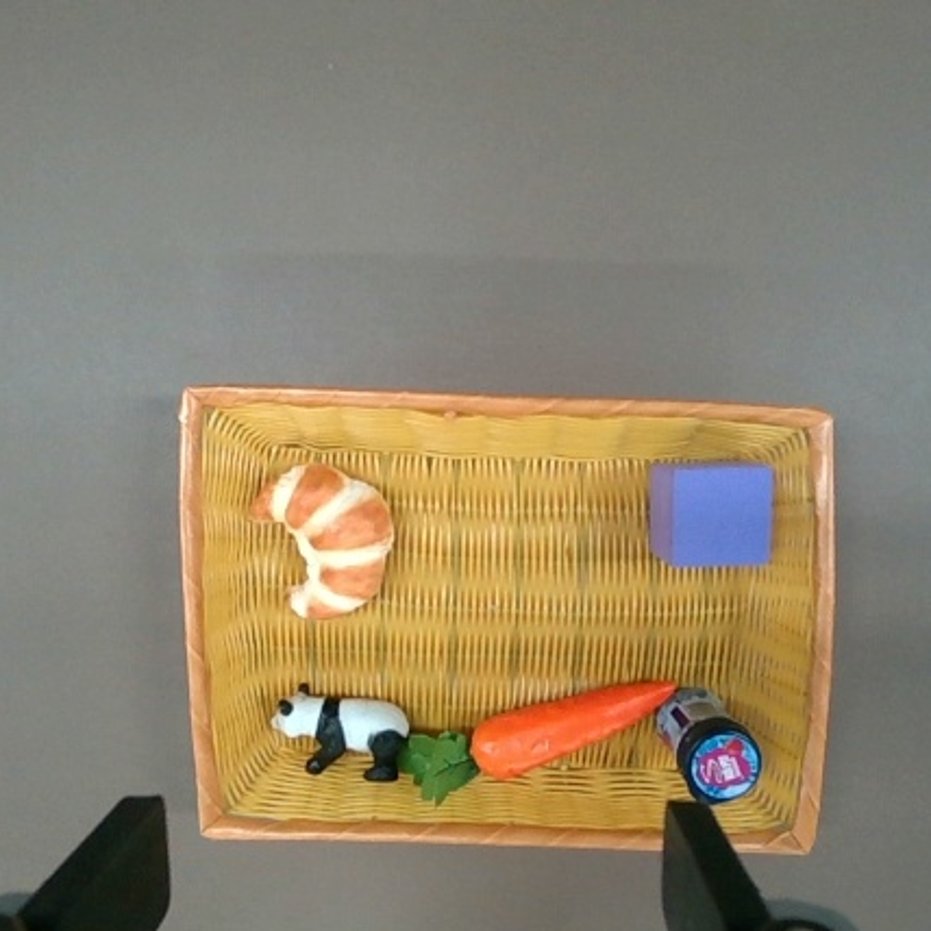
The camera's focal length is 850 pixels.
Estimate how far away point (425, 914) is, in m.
0.606
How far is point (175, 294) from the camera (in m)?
0.554
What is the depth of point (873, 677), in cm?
59.0
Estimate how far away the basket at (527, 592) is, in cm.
51.7
